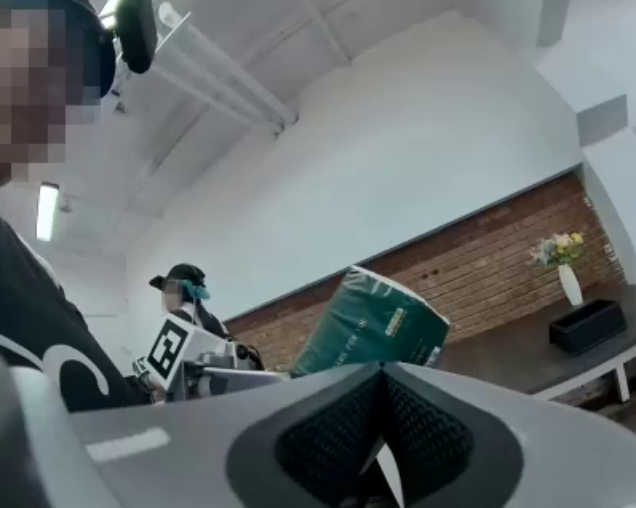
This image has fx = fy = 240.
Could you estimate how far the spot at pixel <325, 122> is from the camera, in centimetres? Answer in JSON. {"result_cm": 188.9}
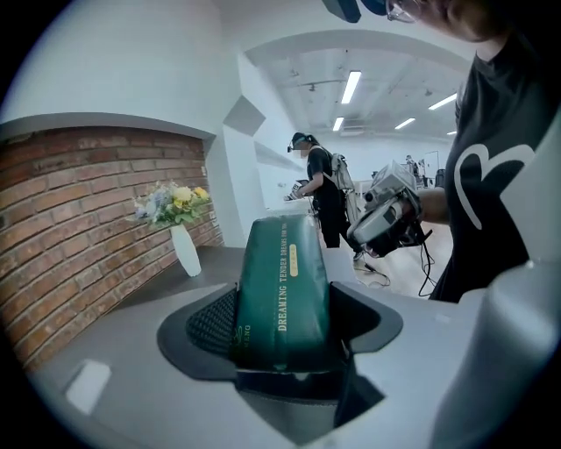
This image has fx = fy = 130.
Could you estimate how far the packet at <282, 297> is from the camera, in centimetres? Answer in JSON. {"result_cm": 7.3}
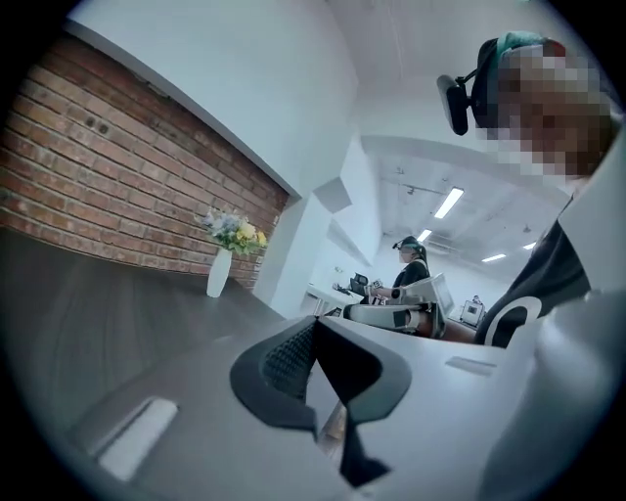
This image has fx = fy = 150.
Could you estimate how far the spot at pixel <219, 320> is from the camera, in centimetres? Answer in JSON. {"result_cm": 40.9}
